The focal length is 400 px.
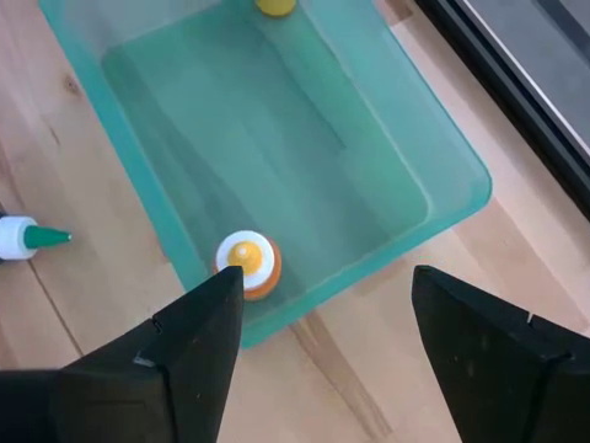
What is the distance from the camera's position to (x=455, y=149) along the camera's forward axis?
307 millimetres

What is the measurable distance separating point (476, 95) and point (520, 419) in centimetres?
30.7

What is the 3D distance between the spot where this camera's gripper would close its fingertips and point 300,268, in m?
0.172

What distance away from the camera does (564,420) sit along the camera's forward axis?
0.056m

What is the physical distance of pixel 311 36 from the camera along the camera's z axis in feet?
1.051

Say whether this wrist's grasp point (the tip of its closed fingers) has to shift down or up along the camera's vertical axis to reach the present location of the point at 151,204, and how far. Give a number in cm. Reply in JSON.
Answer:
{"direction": "up", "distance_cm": 3.0}

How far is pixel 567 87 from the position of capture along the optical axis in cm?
131.2

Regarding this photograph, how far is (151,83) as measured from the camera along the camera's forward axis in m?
0.303

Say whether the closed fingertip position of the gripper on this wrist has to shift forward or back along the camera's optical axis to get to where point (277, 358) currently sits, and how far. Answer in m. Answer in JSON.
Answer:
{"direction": "forward", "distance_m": 0.157}

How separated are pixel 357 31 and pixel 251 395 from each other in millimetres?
287

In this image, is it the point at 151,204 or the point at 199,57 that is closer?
the point at 151,204

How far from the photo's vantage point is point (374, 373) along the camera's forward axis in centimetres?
26.8

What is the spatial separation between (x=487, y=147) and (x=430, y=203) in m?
0.068

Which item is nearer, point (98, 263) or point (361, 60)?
point (98, 263)

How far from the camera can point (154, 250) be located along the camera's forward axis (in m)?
0.276

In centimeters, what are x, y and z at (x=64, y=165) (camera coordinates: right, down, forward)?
(-16.4, -4.0, 28.5)

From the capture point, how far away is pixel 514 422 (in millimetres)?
67

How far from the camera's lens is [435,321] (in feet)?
0.311

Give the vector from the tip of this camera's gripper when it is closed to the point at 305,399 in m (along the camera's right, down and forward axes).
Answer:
(-0.005, 0.098, 0.153)

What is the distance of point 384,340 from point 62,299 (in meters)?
0.218

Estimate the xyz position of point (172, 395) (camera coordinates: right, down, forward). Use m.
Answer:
(-0.018, 0.025, 0.058)

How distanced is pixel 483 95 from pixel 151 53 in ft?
0.869

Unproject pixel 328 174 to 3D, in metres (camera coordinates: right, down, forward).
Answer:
(0.025, -0.035, 0.296)

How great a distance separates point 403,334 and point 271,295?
9.5 centimetres

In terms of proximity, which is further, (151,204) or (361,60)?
(361,60)
